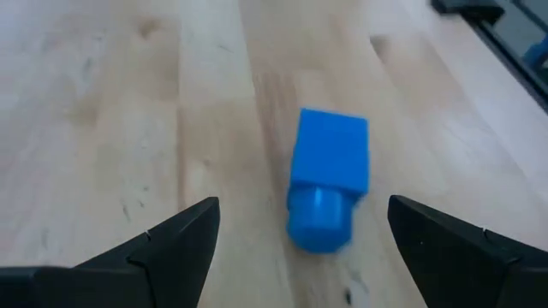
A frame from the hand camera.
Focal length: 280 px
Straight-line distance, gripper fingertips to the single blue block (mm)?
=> Roughly 15 millimeters.
